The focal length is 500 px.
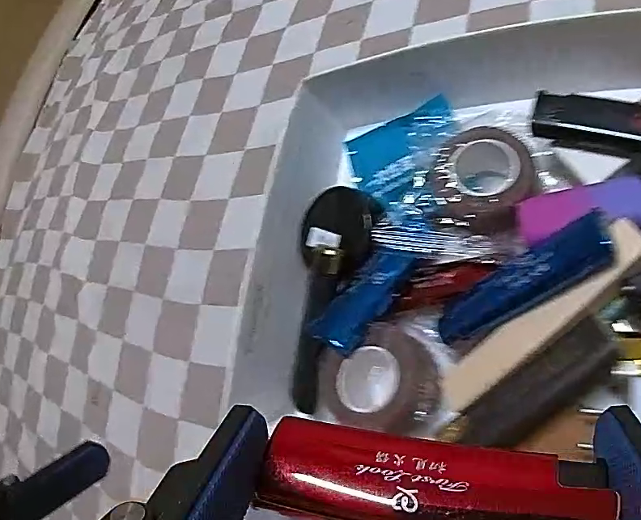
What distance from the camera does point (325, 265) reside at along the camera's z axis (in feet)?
0.76

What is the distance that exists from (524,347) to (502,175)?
74mm

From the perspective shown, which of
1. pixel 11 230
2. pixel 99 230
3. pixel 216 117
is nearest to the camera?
pixel 216 117

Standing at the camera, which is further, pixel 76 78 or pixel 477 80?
pixel 76 78

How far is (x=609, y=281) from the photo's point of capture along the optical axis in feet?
0.49

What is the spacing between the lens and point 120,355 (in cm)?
35.4

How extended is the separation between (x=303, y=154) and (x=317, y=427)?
18.6 centimetres

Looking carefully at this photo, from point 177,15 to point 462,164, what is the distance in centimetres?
42.5

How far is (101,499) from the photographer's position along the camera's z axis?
0.32 metres

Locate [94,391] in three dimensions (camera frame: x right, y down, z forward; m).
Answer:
(-0.184, 0.099, 0.359)

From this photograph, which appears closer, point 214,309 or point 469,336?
point 469,336

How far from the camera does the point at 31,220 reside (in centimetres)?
52.2

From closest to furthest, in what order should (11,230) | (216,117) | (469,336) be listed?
1. (469,336)
2. (216,117)
3. (11,230)

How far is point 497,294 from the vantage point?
178 mm

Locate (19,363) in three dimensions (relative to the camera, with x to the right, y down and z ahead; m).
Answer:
(-0.320, 0.099, 0.443)

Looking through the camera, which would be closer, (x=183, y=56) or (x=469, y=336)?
(x=469, y=336)

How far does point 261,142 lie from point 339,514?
28.4cm

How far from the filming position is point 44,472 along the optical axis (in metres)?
0.17

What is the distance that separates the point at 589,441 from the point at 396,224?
13.0 centimetres

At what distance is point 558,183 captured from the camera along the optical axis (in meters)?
0.19

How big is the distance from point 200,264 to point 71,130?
332mm

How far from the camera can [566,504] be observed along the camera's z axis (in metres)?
0.08

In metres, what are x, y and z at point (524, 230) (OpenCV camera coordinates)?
(0.077, -0.012, 0.178)
